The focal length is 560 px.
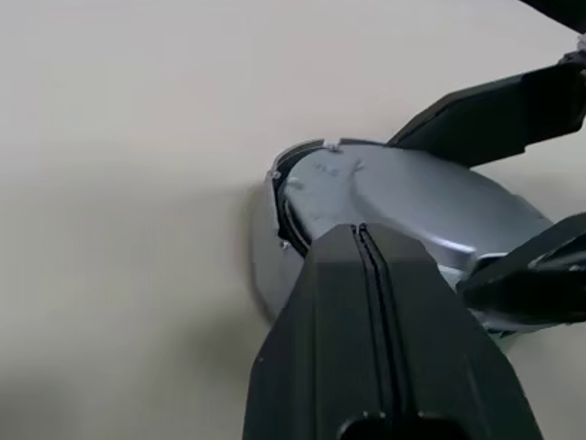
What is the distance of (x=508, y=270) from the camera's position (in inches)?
4.47

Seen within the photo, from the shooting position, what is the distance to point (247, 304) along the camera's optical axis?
0.546 ft

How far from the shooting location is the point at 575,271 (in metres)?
0.11

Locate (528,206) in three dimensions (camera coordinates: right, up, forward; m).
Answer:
(0.072, 0.004, 0.167)

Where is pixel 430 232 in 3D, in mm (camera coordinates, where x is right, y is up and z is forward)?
(34, -3, 137)

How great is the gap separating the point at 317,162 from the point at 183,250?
0.05 metres

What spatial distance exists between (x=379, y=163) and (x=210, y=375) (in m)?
0.08

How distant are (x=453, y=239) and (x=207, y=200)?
93mm

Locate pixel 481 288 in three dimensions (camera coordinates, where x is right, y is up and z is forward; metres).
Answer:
(0.040, -0.014, 0.116)

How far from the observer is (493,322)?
122 millimetres

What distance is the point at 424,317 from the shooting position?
67 millimetres

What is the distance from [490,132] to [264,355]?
139 millimetres

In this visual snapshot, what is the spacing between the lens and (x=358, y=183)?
6.05 inches

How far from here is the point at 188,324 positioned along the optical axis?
0.512ft

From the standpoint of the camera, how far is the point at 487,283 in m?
0.12

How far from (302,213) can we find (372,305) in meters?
0.08

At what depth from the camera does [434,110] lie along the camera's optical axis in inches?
7.22
